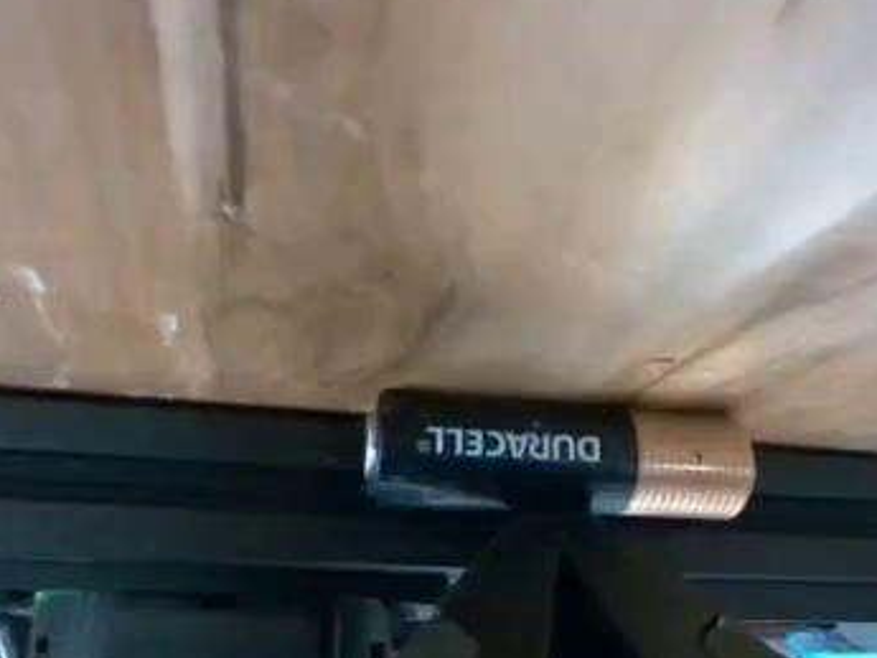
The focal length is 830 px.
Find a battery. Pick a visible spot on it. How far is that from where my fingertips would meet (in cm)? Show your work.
Where the fingertips would meet: at (562, 551), depth ≈ 11.0 cm
Battery: at (557, 458), depth ≈ 10.0 cm
Forward = object depth - fingertip depth = 10.0 - 11.0 = -1.0 cm
Right of the fingertips ≈ -0.1 cm
Down from the fingertips ≈ -1.3 cm
Total distance = sqrt(forward^2 + right^2 + down^2) = sqrt((-1.0)^2 + (-0.1)^2 + (-1.3)^2) = 1.6 cm
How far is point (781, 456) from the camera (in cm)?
12.6
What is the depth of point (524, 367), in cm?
9.1
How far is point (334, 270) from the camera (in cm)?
6.7
